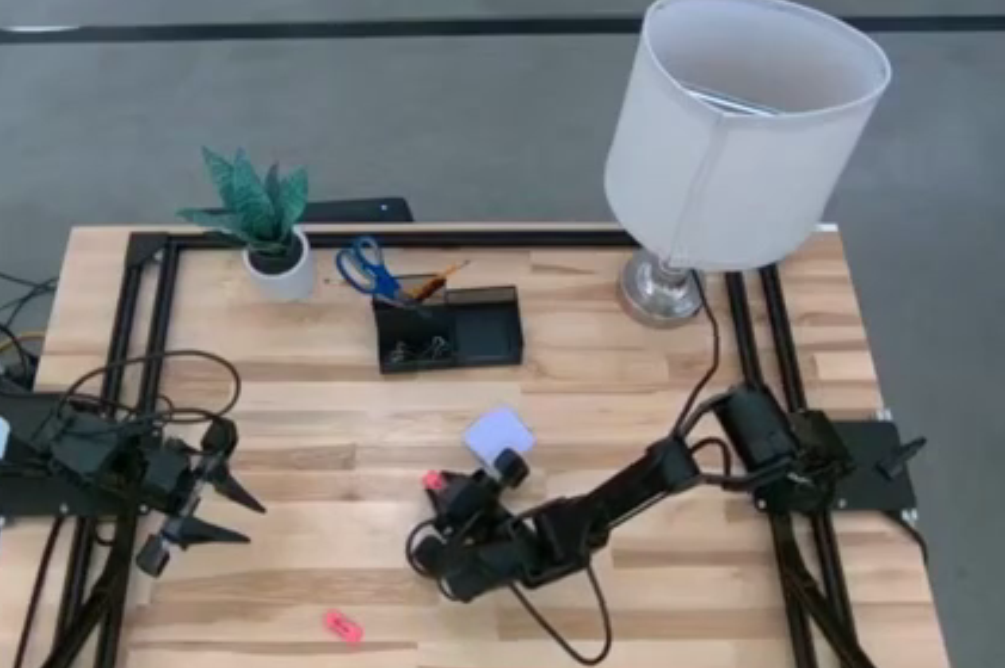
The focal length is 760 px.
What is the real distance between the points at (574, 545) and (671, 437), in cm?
17.6
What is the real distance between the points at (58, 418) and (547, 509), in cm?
52.8
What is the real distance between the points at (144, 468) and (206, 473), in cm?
6.7
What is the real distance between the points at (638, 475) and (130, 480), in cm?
54.1
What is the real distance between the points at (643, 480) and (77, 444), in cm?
56.7
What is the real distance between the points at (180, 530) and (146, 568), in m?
0.049
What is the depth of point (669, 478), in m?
0.710
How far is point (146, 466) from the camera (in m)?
0.843
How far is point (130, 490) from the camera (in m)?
0.834
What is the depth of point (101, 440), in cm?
77.6
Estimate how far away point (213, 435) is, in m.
0.869
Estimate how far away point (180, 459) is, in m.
0.802
